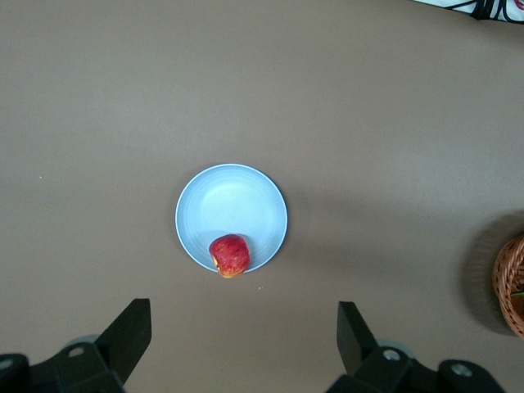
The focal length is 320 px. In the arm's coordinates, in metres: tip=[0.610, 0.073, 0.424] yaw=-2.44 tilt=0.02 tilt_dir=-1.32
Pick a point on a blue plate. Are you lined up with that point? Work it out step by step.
Blue plate: at (230, 198)
Going straight down, the gripper lands at: (257, 217)
Gap right in the image ≈ -0.048 m
Gap up in the image ≈ 0.036 m
Image right, in the arm's axes = (cos(yaw), sin(yaw)) = (cos(-2.44), sin(-2.44)) = (-0.764, -0.645)
Image up, in the arm's axes = (-sin(yaw), cos(yaw)) = (0.645, -0.764)
Move = gap right · image right + gap up · image up = -0.048 · (-0.764, -0.645) + 0.036 · (0.645, -0.764) = (0.060, 0.003) m
New position = tip + move = (0.610, 0.073) + (0.060, 0.003) = (0.670, 0.076) m
Length of the move = √(0.060² + 0.003²) = 0.060 m
Lined up (within 0.02 m)? 0.060 ≥ 0.02, so no
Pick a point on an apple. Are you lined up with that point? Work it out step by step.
Apple: at (228, 250)
Going straight down, the gripper lands at: (257, 217)
Gap right in the image ≈ -0.049 m
Gap up in the image ≈ -0.046 m
Image right, in the arm's axes = (cos(yaw), sin(yaw)) = (cos(-2.44), sin(-2.44)) = (-0.764, -0.645)
Image up, in the arm's axes = (-sin(yaw), cos(yaw)) = (0.645, -0.764)
Move = gap right · image right + gap up · image up = -0.049 · (-0.764, -0.645) + (-0.046) · (0.645, -0.764) = (0.008, 0.067) m
New position = tip + move = (0.610, 0.073) + (0.008, 0.067) = (0.618, 0.140) m
Length of the move = √(0.008² + 0.067²) = 0.067 m
Lined up (within 0.02 m)? 0.067 ≥ 0.02, so no
